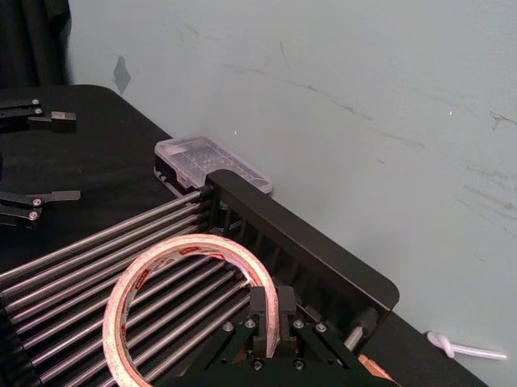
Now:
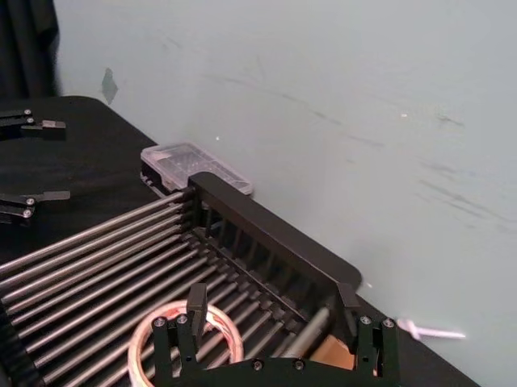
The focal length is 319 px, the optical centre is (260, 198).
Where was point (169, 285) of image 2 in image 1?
[185, 291]
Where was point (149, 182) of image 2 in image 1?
[163, 178]
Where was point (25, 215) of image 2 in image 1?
[31, 217]
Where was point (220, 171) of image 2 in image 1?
[238, 167]
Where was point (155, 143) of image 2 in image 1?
[169, 137]
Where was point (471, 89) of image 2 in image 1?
out of view
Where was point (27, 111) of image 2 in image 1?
[34, 101]
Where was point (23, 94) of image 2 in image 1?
[33, 82]
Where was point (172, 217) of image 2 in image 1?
[189, 217]
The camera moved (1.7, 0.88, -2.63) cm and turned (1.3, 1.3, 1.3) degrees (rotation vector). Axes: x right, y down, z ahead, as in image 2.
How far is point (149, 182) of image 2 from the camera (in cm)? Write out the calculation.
Same point in image 1: (163, 178)
Lens distortion: small
With the camera's turn undone = (163, 178) rotated by (-1.3, -1.3, -1.3) degrees = (155, 187)
Shift in x = 155 - 149 = 6 px, too small to triangulate
Depth by eye ≈ 47.3 cm
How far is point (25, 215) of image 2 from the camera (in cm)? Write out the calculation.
Same point in image 1: (31, 217)
Lens distortion: small
With the camera's turn undone = (31, 217) rotated by (-1.3, -1.3, -1.3) degrees = (20, 230)
Shift in y = 230 - 215 = 15 px
Pixels from centre = 230 - 198 = 32 px
Depth = (focal length · move down - pixels from centre · move ahead) / shift = (319 · 0.88 - 32 · (-2.63)) / 15 = (280.72 - (-84.16)) / 15 = 364.88 / 15 = 24.3 cm
